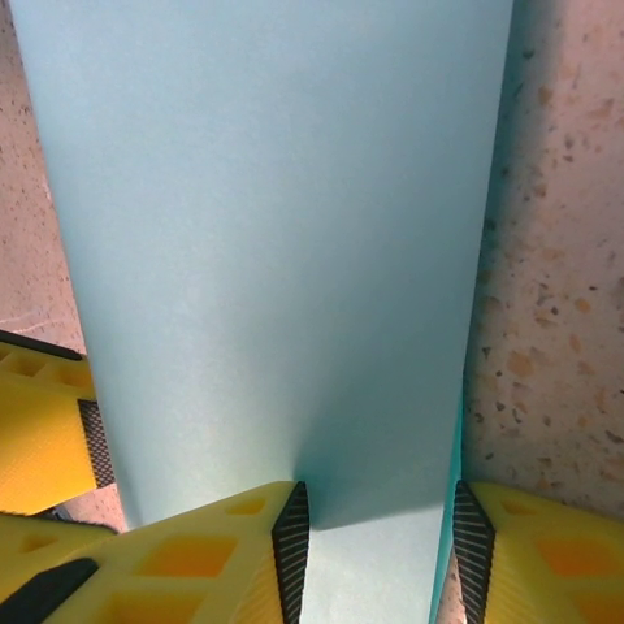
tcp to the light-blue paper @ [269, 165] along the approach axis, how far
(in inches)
0.8 inches

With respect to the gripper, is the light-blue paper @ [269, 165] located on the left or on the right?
Left

